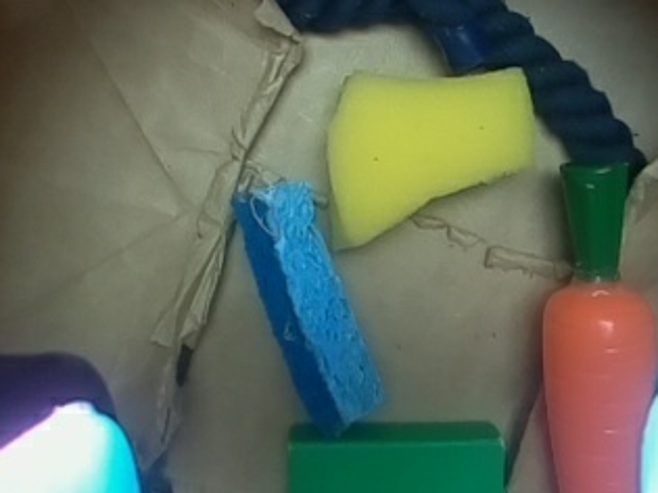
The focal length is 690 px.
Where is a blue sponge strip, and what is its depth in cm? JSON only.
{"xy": [310, 303], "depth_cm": 17.5}
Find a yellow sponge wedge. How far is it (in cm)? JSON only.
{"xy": [423, 151], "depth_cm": 17.4}
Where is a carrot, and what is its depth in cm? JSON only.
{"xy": [598, 431], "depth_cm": 17.3}
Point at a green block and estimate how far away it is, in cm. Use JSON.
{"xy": [397, 483], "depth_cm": 18.9}
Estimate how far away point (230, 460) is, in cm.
19.9
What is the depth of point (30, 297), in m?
0.197
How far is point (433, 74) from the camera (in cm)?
19.9
